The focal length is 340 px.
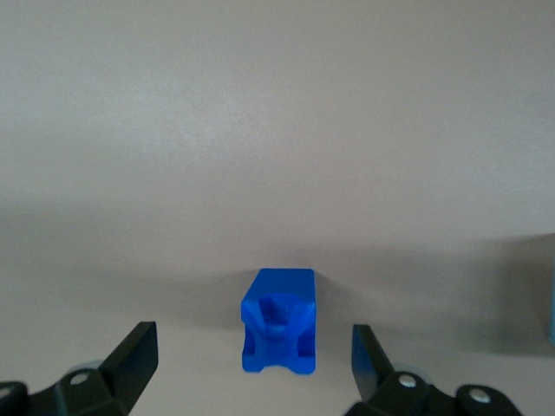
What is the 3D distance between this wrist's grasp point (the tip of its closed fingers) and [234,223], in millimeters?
134

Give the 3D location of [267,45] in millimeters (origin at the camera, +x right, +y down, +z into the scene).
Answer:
(-11, -130, 266)

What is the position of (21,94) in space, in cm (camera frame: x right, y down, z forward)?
(-22.3, -9.8, 28.4)

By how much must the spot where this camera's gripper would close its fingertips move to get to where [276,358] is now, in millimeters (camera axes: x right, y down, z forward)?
(7, 35, 40)

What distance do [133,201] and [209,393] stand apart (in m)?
0.180

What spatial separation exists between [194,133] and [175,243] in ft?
0.306

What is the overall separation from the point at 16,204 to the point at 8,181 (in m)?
0.021

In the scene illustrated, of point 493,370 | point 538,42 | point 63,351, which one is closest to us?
point 538,42

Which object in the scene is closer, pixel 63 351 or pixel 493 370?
pixel 493 370

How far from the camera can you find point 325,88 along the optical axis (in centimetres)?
26.5

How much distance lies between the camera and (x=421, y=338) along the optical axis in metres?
0.275

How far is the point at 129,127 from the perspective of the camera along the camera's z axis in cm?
27.9

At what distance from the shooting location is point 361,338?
0.126 meters

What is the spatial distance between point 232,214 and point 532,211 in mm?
239

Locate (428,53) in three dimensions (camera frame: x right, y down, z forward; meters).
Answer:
(0.114, -0.121, 0.257)

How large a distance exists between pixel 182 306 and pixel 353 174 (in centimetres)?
18.3

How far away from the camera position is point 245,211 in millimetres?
278

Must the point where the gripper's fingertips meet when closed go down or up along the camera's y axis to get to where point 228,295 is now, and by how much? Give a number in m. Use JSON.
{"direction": "down", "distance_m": 0.021}

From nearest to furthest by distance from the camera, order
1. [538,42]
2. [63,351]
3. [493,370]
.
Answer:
[538,42] → [493,370] → [63,351]

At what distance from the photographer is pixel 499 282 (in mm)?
266

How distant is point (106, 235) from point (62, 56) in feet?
0.509

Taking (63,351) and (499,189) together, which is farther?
(63,351)

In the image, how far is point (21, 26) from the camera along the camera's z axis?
279mm

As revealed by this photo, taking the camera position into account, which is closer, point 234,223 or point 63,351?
point 234,223

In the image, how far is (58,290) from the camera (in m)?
0.295

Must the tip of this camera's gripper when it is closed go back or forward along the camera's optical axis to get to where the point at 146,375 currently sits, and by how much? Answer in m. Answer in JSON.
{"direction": "back", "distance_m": 0.028}

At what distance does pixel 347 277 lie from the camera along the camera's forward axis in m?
0.276
